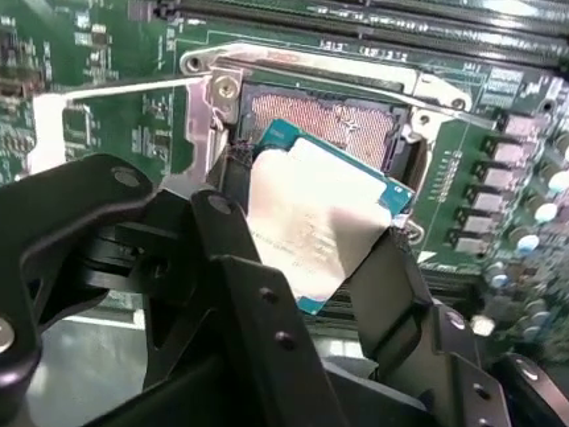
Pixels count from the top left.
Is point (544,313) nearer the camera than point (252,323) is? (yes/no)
no
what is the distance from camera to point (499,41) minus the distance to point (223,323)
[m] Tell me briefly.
By about 0.092 meters.
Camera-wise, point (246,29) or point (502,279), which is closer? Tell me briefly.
I'd say point (246,29).
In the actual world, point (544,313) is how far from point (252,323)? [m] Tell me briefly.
It comes to 0.194 meters.
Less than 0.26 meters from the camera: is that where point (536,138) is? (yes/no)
yes
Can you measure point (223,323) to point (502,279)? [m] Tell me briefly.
Estimated: 0.170 meters.
